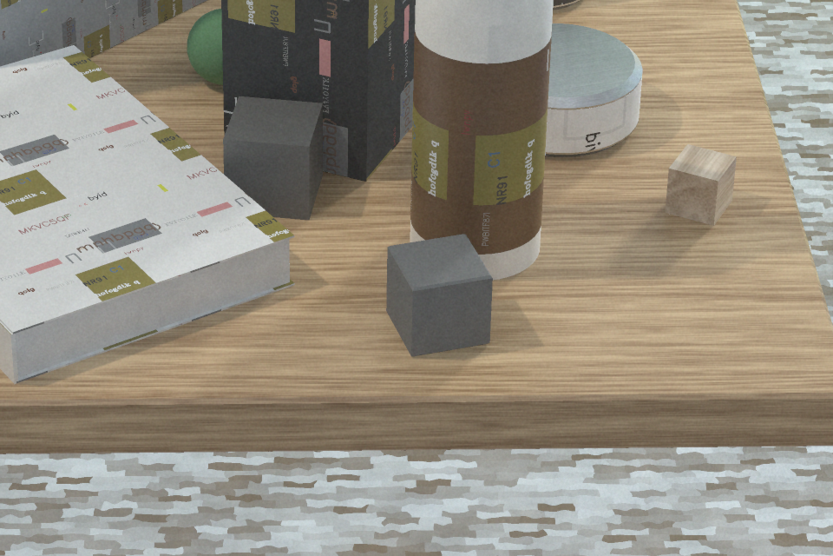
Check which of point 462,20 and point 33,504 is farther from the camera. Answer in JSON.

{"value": "point 33,504"}

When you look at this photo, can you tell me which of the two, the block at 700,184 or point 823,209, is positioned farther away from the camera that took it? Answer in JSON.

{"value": "point 823,209"}

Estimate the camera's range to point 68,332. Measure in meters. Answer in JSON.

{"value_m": 1.22}

